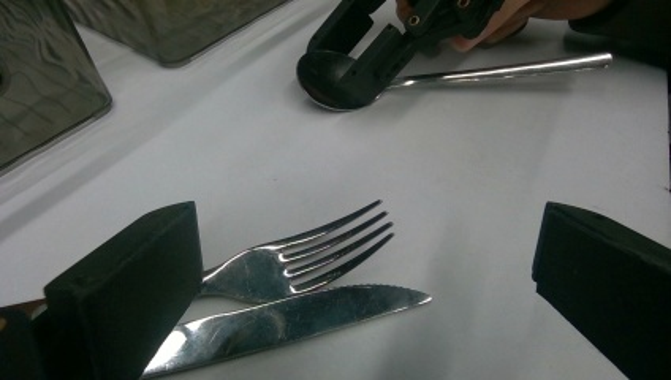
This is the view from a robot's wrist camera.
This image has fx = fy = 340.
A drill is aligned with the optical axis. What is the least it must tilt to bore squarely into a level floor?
37°.
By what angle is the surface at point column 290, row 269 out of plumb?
86°.
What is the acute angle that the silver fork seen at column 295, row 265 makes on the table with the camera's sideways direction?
21°.
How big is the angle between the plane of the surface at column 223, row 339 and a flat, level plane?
7°.
